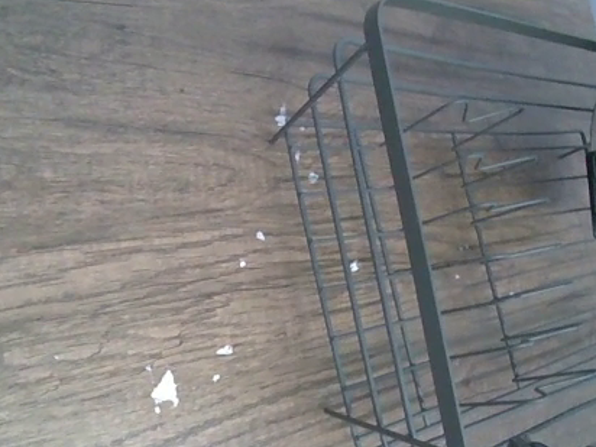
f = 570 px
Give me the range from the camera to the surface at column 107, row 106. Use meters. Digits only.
0.311

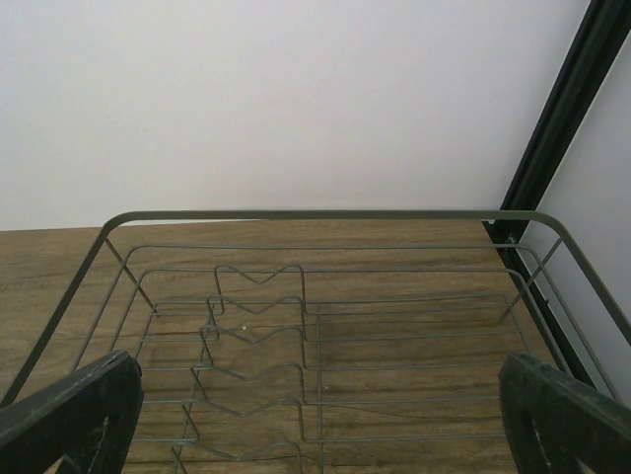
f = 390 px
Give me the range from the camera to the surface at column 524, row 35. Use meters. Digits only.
0.369

